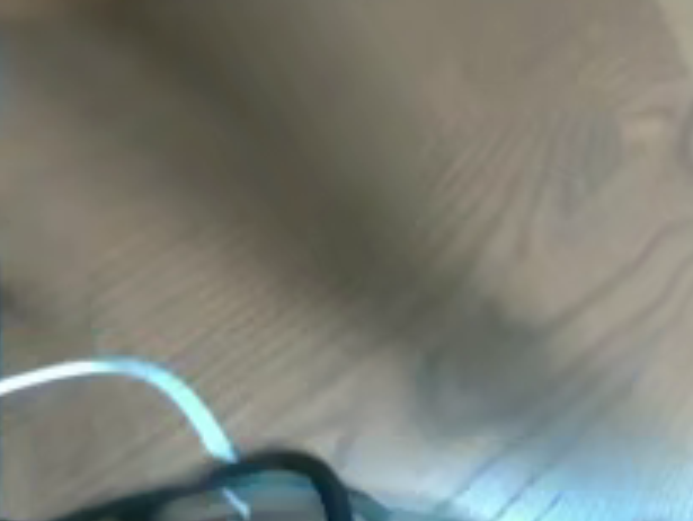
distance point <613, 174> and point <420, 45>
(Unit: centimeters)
19.2 centimeters or so.

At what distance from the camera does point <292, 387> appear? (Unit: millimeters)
I'd say 406 millimeters.

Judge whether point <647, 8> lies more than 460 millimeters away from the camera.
Yep.

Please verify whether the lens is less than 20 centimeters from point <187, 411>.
Nope.

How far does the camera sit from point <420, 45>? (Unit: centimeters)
Roughly 54.4 centimeters from the viewpoint.

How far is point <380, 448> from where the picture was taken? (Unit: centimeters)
Roughly 43.6 centimeters from the viewpoint.

